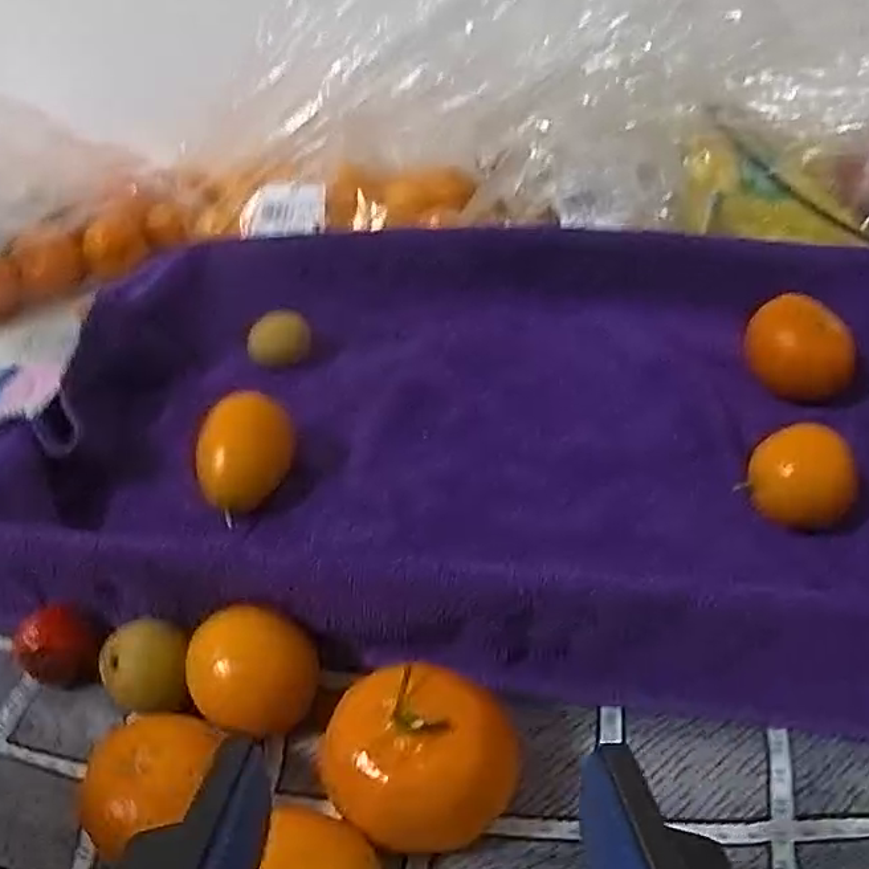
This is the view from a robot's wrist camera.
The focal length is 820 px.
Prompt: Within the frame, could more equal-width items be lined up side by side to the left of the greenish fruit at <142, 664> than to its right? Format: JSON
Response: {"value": "no"}

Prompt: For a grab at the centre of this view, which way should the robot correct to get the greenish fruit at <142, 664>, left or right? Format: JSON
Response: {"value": "left"}

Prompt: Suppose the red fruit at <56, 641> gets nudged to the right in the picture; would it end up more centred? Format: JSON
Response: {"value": "yes"}

